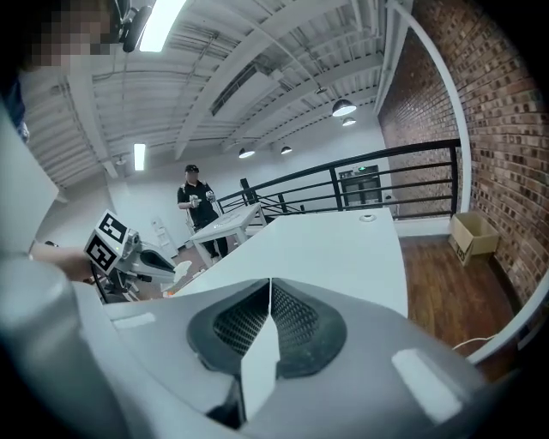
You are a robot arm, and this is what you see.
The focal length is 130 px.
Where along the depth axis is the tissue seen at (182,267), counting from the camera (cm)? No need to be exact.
24 centimetres.

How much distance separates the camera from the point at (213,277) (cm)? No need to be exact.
42 centimetres.

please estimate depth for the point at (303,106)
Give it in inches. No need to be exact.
124 inches.

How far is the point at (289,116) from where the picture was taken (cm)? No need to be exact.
362 centimetres.

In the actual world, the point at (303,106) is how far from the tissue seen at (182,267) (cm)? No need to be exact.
459 centimetres.

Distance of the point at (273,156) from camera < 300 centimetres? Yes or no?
No.

